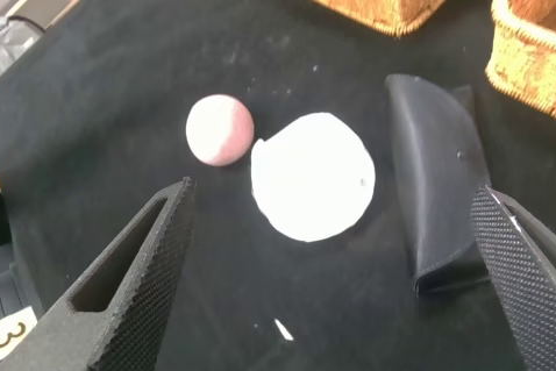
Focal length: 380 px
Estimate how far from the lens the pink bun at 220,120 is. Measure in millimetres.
about 357 mm
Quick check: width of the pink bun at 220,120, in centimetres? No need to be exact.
about 6 cm
